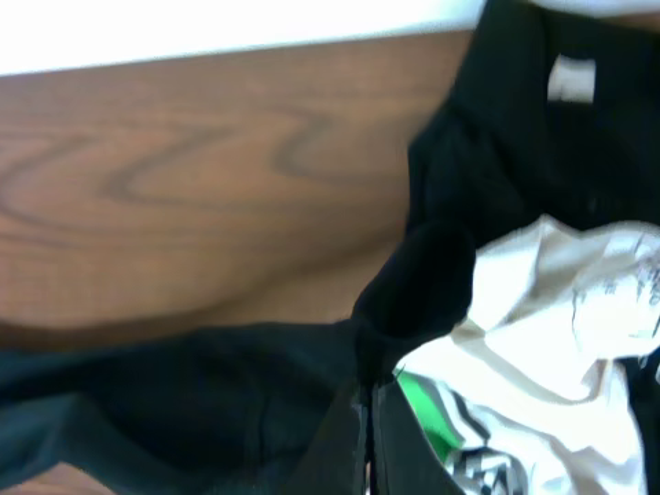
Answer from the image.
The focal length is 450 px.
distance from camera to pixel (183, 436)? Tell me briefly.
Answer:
0.300 m, roughly.
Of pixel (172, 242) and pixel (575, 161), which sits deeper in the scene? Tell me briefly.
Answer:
That would be pixel (172, 242).
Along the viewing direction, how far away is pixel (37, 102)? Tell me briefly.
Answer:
It's about 0.389 m away.
